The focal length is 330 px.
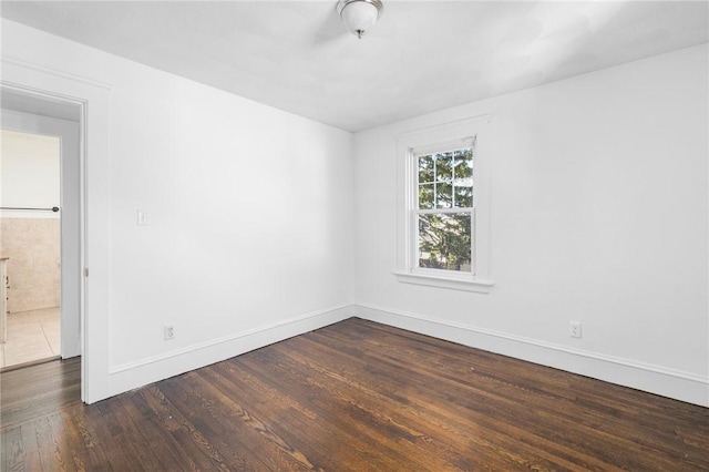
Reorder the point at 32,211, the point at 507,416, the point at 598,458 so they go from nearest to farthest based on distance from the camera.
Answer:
1. the point at 598,458
2. the point at 507,416
3. the point at 32,211

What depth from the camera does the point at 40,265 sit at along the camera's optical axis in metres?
4.90

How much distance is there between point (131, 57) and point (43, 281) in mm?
4234

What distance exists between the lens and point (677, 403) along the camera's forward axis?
7.84 feet

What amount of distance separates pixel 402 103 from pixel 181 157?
222 cm

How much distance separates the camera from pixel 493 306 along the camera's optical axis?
132 inches

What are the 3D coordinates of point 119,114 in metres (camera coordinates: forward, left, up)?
(2.54, 1.80, 0.93)

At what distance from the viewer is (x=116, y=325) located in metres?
2.54

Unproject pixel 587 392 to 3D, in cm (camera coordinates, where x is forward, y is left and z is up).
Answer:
(254, -178, -120)

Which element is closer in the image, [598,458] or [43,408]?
[598,458]

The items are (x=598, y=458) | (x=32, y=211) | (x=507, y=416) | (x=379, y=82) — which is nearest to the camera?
(x=598, y=458)

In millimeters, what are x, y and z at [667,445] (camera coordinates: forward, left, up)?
(1935, -1820, -1221)

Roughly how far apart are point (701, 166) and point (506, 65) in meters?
1.56

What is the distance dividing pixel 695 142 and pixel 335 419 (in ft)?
10.5

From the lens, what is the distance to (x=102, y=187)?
2453 mm

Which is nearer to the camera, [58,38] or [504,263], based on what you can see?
[58,38]

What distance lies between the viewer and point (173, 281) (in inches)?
112

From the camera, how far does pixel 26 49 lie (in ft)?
6.98

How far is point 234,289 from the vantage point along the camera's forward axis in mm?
3295

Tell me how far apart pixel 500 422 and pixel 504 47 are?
259 cm

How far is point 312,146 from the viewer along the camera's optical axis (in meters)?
4.07

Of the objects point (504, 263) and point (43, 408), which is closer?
point (43, 408)

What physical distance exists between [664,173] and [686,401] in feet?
5.49
